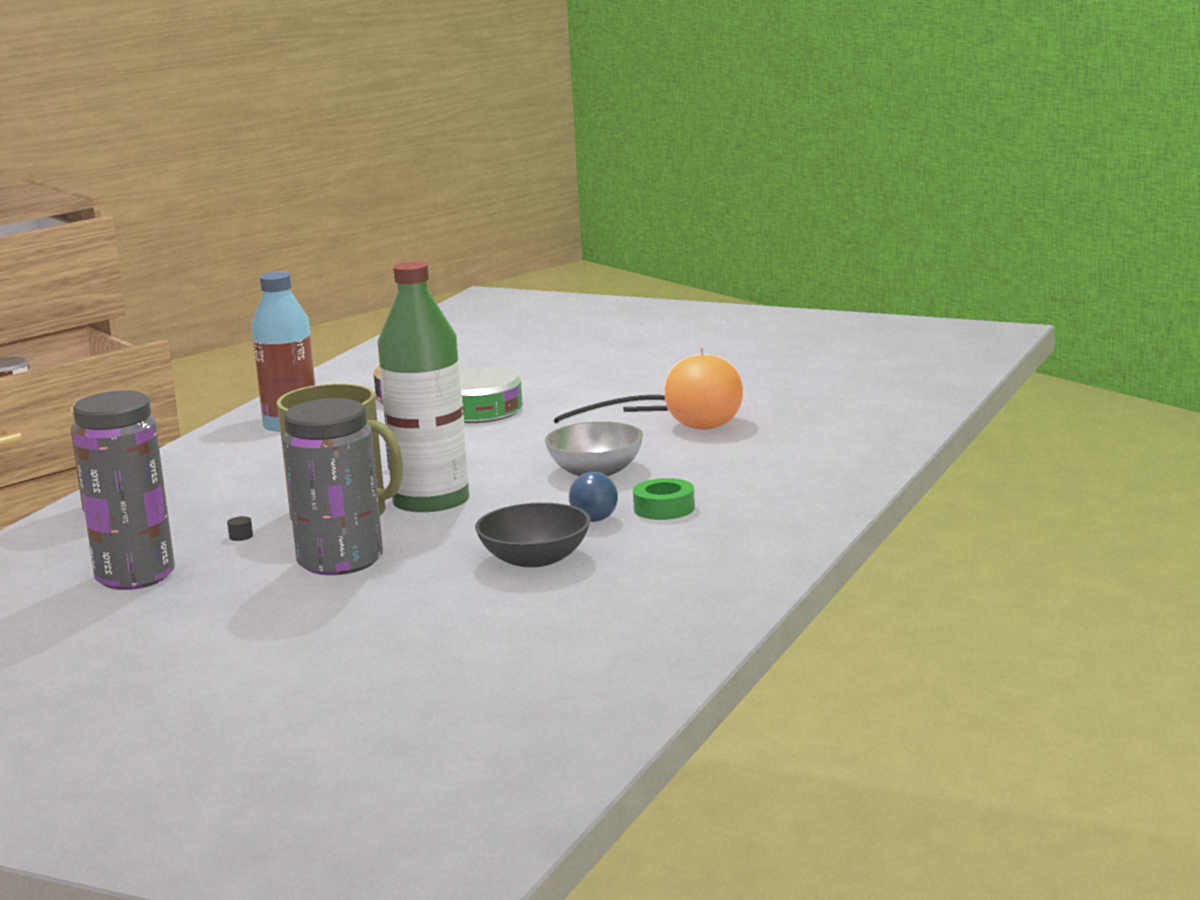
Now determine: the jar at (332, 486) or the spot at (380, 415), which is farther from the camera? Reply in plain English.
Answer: The farther one is the spot at (380, 415).
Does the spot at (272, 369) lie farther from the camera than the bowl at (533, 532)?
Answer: yes
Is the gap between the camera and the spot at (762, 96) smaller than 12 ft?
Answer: no
